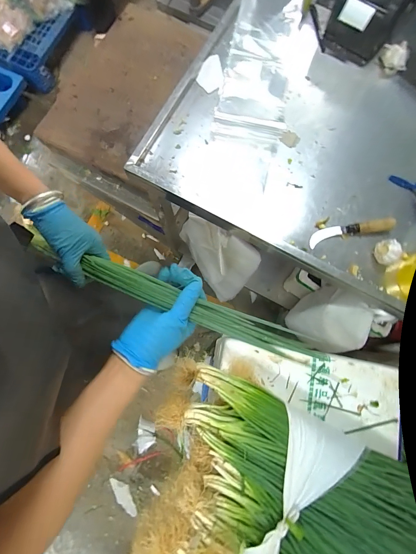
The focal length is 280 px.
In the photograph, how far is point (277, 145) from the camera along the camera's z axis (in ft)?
2.120

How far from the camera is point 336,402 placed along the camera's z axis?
0.677 m

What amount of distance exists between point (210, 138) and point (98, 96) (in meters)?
0.567

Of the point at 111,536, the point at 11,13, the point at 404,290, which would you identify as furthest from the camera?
the point at 11,13

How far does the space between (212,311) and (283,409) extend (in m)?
0.308

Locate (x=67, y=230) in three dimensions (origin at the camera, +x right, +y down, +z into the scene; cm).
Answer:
(-19.6, -6.5, 38.7)

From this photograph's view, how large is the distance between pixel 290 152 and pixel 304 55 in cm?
26.6

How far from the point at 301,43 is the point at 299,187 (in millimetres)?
385

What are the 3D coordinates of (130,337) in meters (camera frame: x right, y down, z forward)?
(-0.099, 0.077, 0.353)

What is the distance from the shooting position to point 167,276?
422mm

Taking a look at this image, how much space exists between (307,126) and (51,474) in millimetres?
781

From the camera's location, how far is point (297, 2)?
69.6cm

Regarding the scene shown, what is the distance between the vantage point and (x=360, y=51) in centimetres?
69.2

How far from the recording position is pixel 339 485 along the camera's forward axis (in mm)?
505

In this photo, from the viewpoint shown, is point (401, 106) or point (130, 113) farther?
point (130, 113)

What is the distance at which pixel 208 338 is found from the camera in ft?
4.314

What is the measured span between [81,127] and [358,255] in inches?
35.41

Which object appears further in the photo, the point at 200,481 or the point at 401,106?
the point at 401,106

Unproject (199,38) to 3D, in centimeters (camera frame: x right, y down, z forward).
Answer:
(-3.0, -86.0, 100.0)

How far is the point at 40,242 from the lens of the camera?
0.451m

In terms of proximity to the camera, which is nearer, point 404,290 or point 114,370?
point 114,370

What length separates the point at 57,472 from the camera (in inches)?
11.53

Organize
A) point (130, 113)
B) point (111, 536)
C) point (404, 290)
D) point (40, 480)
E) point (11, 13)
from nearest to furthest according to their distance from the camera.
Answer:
point (40, 480)
point (404, 290)
point (130, 113)
point (111, 536)
point (11, 13)
